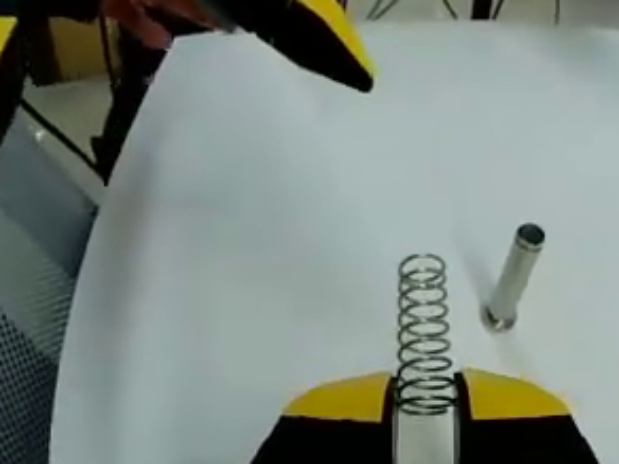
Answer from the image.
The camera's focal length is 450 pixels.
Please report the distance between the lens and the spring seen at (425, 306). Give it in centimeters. The depth is 20.2 centimeters.
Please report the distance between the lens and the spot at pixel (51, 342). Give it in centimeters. The depth is 20.9 centimeters.
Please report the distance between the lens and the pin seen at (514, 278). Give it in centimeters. The depth is 16.8 centimeters.
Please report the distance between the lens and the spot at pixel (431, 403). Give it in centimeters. The depth is 11.7 centimeters.
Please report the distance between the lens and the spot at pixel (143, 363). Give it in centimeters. The depth is 19.3 centimeters.
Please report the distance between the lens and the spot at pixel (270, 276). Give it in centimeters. The depth is 22.4 centimeters.
